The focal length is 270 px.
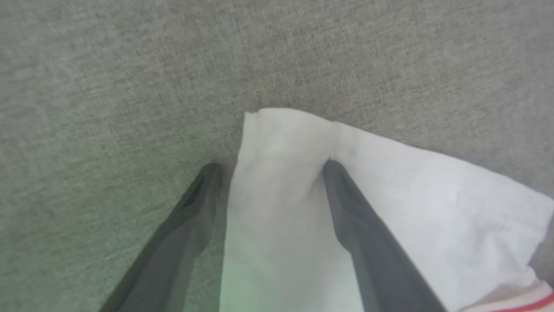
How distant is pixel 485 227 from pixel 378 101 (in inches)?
3.05

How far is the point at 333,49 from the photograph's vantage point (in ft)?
0.328

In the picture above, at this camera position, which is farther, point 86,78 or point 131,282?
point 86,78

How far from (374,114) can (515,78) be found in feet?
0.222

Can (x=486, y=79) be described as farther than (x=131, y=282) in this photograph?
Yes

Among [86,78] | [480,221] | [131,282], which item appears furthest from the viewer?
[480,221]

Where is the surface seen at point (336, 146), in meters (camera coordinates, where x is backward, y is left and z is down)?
(-0.106, -0.024, -0.004)

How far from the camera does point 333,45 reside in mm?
99

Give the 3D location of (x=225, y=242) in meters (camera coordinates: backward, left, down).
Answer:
(-0.108, 0.020, 0.034)

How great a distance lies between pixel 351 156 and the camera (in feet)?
0.349

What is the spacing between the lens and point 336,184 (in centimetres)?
9.3

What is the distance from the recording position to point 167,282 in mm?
64

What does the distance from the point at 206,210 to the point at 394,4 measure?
0.100 metres

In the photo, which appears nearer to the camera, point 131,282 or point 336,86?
point 131,282

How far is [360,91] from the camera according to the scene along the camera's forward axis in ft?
0.345

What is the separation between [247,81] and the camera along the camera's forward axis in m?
0.100

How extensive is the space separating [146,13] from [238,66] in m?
0.034

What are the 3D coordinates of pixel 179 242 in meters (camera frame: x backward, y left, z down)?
(-0.072, 0.026, 0.023)

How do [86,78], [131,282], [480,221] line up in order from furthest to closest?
[480,221], [86,78], [131,282]

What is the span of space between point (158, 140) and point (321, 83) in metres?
0.065

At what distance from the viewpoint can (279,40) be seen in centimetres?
9.7

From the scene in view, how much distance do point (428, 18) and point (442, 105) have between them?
0.117 ft

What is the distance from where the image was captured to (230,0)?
0.298ft
